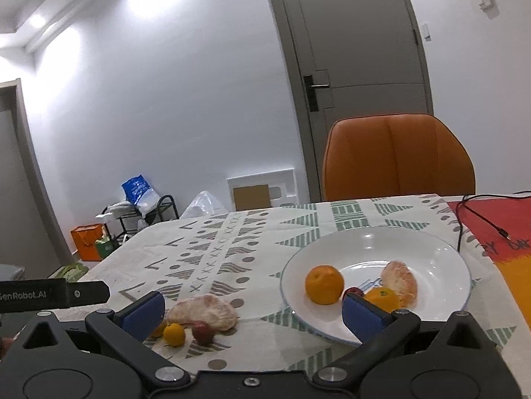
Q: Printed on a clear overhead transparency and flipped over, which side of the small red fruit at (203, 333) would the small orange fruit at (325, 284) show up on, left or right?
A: left
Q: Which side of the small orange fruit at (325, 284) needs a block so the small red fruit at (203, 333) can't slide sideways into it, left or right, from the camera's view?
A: left
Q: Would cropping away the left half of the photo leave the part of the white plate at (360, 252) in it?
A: yes
